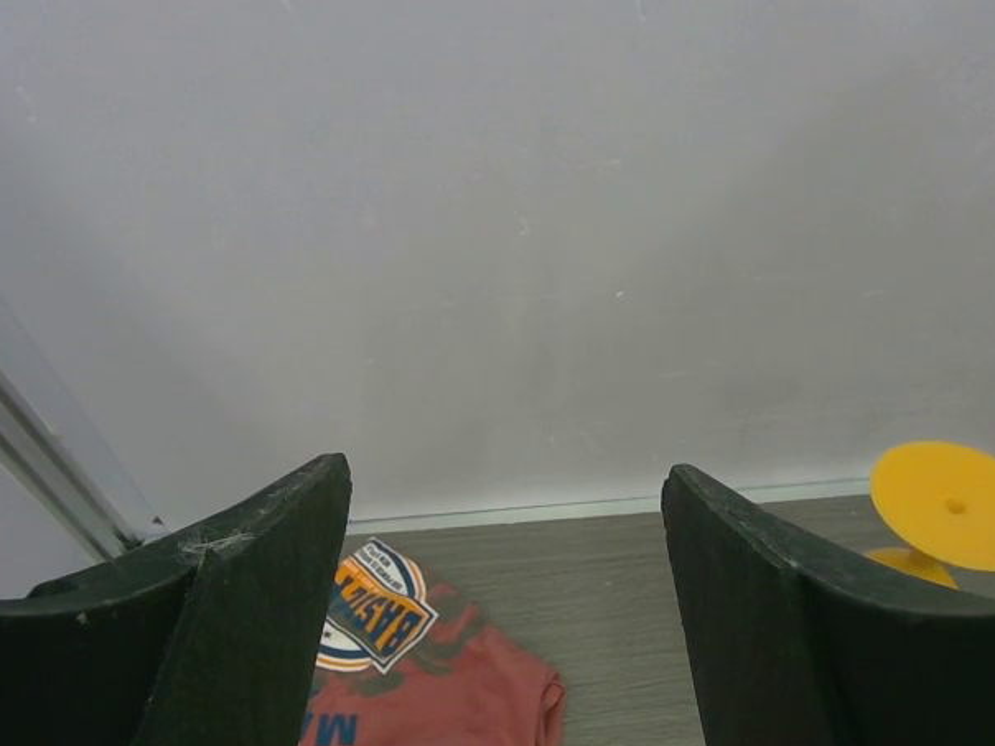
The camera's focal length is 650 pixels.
Question: How far is it, along the gripper's heading, from the fingertips to the red cloth at <465, 712>?
[A] 40 millimeters
[B] 67 millimeters
Answer: A

Question: The red cloth at <465, 712> sideways from the fingers: how far?
[A] 34 millimeters to the right
[B] 34 millimeters to the left
Answer: B

